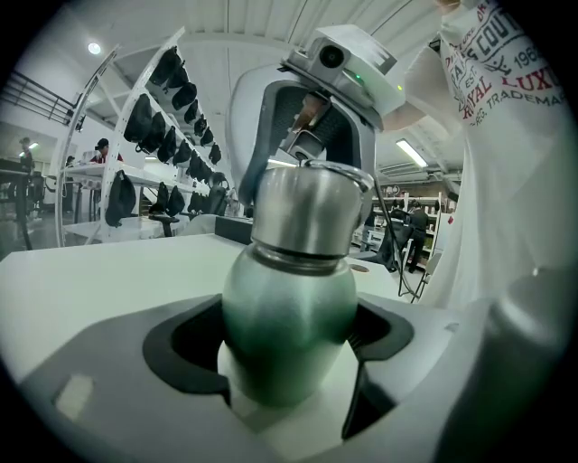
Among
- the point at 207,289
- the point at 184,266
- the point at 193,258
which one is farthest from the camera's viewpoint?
the point at 193,258

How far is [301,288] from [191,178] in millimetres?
1705

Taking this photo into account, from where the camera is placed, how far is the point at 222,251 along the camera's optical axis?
1.085 feet

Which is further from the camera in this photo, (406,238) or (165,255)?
(406,238)

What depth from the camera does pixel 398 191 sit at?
391.4cm

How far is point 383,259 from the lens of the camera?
5.439 ft

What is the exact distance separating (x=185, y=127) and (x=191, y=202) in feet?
2.728

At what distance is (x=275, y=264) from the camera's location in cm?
6.1

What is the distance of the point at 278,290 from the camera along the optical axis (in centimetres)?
5.7

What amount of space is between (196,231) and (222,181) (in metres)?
0.497

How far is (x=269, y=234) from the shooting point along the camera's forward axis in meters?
0.063

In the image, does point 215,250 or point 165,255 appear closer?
point 165,255

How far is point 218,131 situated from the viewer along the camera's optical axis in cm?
284.3

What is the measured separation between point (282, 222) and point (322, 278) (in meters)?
0.033

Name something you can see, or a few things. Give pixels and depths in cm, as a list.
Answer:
- green metal travel cup (287, 313): 5.5 cm
- steel lid (312, 211): 5.7 cm

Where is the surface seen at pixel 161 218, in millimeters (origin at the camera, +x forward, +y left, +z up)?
(784, 913, 71)

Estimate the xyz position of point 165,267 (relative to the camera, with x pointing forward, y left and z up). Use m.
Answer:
(0.195, 0.220, -0.072)

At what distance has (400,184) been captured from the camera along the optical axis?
3.920 metres
